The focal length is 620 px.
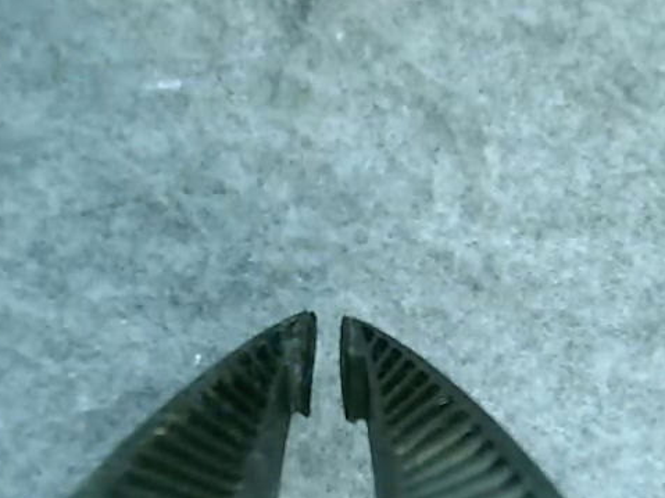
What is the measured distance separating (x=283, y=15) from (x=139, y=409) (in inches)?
3.36

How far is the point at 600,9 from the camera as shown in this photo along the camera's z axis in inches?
5.47

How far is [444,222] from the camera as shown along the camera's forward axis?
13.4 centimetres

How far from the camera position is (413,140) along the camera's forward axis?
5.26 inches

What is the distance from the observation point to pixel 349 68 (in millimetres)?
133

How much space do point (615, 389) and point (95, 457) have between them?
0.356 ft

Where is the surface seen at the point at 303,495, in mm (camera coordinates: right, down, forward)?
(-6, 49, 129)

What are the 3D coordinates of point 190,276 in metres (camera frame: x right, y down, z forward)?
(-0.028, 0.005, 0.128)

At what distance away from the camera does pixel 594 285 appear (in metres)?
0.137

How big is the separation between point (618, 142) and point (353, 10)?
0.219ft

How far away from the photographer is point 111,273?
12.6 centimetres

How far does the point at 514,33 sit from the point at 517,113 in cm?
1.8

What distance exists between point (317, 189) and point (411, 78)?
3.2 centimetres

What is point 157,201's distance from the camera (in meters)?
0.128

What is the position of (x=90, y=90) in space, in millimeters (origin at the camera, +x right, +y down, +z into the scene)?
(-48, -32, 127)

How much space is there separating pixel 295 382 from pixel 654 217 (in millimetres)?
92

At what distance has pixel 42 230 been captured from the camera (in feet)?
0.411

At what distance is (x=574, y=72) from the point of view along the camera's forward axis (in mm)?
138
